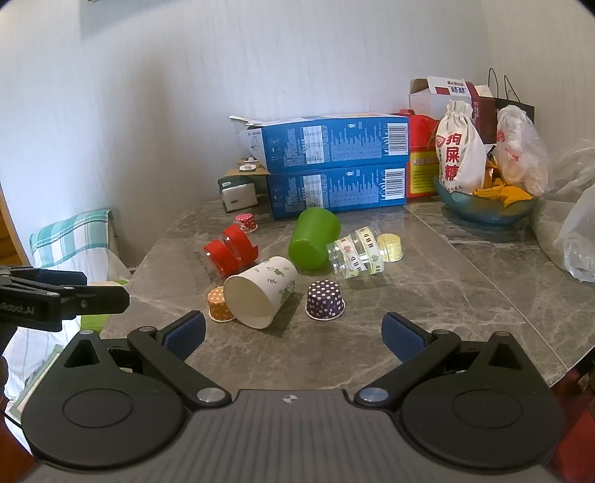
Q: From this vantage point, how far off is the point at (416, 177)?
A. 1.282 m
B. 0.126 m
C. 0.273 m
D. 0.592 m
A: D
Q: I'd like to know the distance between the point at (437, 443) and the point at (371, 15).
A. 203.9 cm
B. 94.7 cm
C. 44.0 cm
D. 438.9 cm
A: B
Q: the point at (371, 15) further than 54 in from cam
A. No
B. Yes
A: A
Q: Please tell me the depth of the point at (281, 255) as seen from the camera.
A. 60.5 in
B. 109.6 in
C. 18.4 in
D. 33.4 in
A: C
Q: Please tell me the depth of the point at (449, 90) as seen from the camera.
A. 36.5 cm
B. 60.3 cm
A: B
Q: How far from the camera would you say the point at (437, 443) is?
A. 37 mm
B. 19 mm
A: A
